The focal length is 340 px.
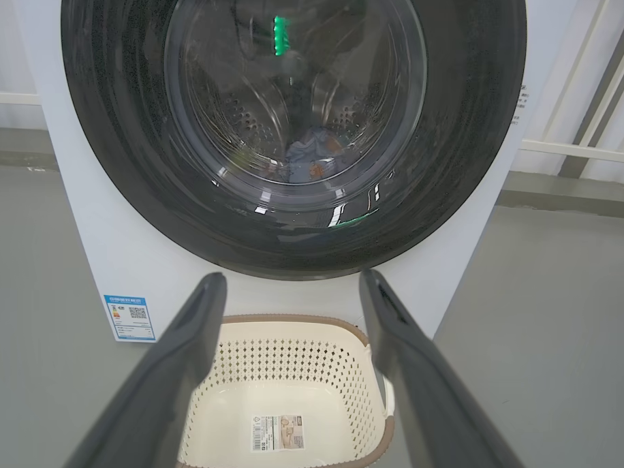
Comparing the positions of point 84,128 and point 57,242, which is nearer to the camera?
point 84,128

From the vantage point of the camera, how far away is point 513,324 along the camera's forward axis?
2.463ft

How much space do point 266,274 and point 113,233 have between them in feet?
0.729

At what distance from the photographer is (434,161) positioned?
39.1 centimetres

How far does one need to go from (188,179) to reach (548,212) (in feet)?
4.490

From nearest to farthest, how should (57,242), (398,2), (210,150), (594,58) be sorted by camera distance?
1. (398,2)
2. (210,150)
3. (57,242)
4. (594,58)

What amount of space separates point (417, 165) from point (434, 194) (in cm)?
4.2

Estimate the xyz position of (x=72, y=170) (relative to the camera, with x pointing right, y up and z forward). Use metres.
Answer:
(-0.304, 0.080, 0.402)

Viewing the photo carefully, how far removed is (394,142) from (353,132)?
2.16 inches

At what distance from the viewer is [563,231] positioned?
1.170m

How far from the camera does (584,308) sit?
0.826 meters

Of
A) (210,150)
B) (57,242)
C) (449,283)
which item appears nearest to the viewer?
(210,150)

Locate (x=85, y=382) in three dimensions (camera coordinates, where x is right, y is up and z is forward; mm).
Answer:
(-367, -241, 524)

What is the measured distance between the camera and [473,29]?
315mm

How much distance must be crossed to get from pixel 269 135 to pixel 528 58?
31.5 centimetres

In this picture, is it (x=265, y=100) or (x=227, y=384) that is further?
(x=227, y=384)

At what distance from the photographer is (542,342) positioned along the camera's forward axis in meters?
0.714

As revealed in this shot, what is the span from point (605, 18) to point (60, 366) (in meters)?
1.781

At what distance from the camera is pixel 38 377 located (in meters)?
0.516

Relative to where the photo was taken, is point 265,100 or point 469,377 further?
point 469,377

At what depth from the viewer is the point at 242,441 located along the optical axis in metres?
0.483

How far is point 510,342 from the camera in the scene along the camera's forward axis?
0.707 m

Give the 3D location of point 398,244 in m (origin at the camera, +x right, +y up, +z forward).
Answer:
(0.113, -0.014, 0.440)
